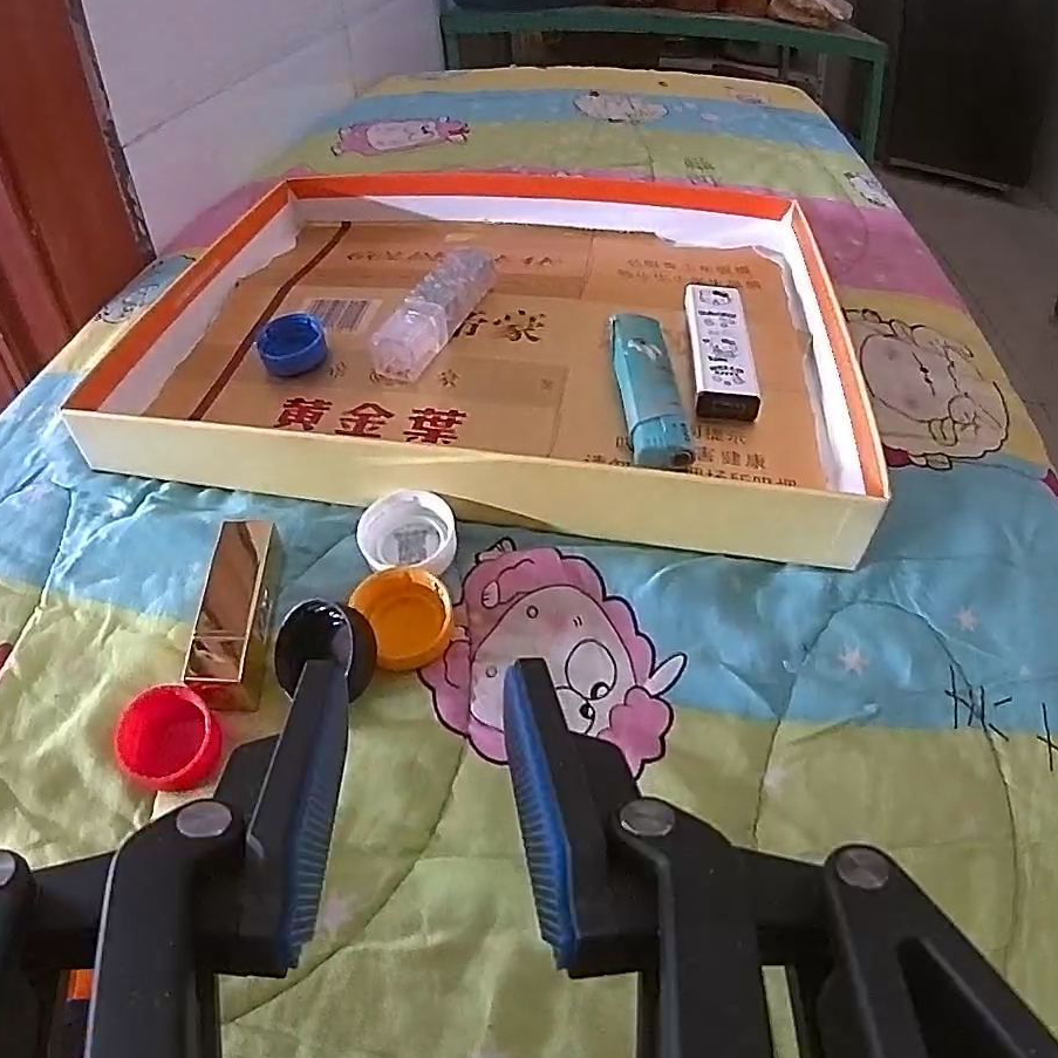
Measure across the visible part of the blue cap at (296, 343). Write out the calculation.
True span ≈ 3.2 cm
Endpoints: (255, 352), (325, 338)
Span in the image = √((325 − 255)² + (352 − 338)²) = 71 px
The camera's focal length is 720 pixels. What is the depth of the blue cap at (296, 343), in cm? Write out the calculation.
Distance = focal length × true span / span in the image = 720 × 3.2 / 71 = 32.5 cm
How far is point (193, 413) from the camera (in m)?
0.30
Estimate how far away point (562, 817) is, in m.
0.08
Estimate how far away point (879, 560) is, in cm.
20.9
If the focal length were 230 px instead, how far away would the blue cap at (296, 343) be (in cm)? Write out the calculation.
Distance = focal length × true span / span in the image = 230 × 3.2 / 71 = 10.4 cm
